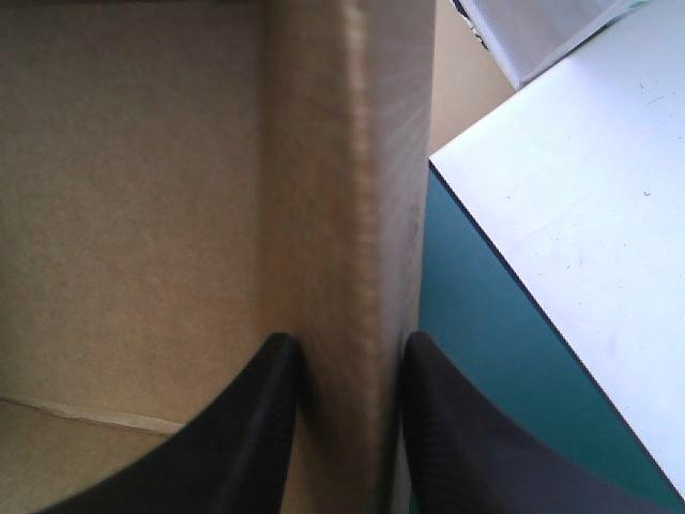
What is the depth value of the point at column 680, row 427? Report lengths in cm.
34.2 cm
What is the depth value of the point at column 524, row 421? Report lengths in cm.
26.7 cm
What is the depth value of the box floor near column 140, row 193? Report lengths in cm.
17.5 cm
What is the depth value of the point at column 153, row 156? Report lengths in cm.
17.2 cm
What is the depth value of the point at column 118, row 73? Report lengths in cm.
16.7 cm
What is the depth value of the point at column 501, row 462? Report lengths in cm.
7.1 cm
